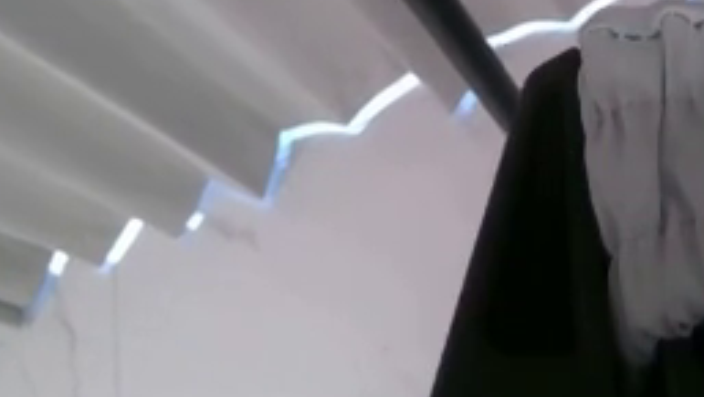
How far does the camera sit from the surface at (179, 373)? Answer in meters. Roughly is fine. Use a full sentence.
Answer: The surface at (179, 373) is at a depth of 1.56 meters.
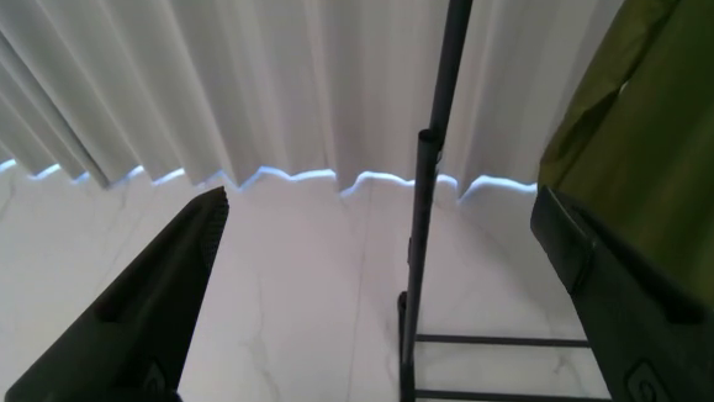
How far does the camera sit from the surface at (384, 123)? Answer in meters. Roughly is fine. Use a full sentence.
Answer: The surface at (384, 123) is at a depth of 1.31 meters.
